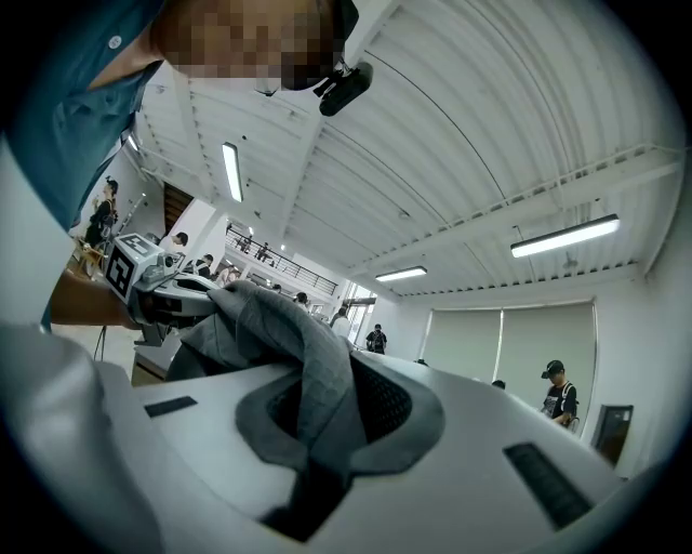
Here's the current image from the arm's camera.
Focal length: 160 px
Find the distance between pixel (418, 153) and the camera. 1.108 meters
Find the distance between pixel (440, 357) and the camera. 3.004 meters
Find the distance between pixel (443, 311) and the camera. 3.369 meters
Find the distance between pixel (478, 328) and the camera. 2.554 meters
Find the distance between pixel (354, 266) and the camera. 3.708 meters
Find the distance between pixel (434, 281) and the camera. 3.106 meters
